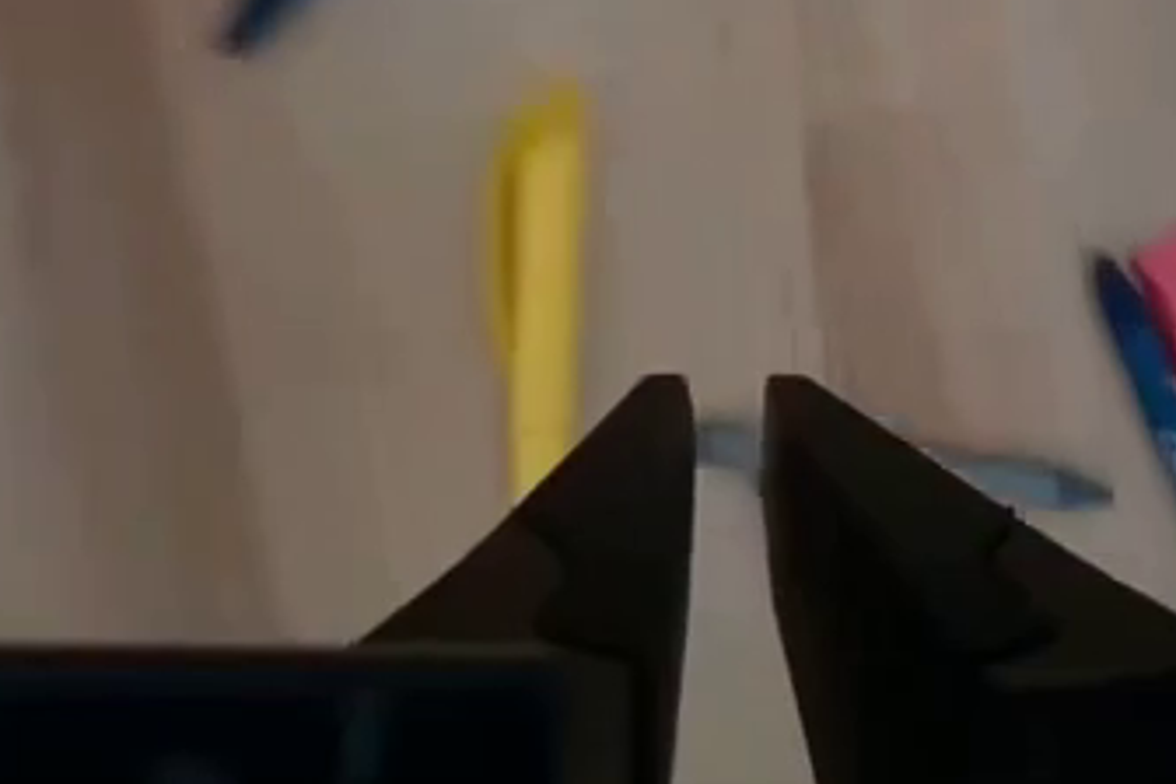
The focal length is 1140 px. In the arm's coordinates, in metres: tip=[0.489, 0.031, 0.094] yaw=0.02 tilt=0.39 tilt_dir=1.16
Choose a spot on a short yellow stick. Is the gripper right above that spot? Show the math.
Short yellow stick: pixel (537, 267)
Going straight down, the gripper lands at: (608, 346)
Offset right in the picture ~ -0.013 m
Offset up in the picture ~ 0.014 m
Picture right, in the arm's axes = (cos(yaw), sin(yaw)) = (cos(0.02), sin(0.02)) = (1.000, 0.020)
Picture up, in the arm's axes = (-sin(yaw), cos(yaw)) = (-0.020, 1.000)
Move = offset right * picture right + offset up * picture up = -0.013 * (1.000, 0.020) + 0.014 * (-0.020, 1.000) = (-0.013, 0.014) m
Target = tip + move = (0.489, 0.031) + (-0.013, 0.014) = (0.476, 0.045) m
Length of the move = sqrt((-0.013)**2 + 0.014**2) = 0.019 m
Lined up (within 0.02 m)? 0.019 < 0.02, so yes
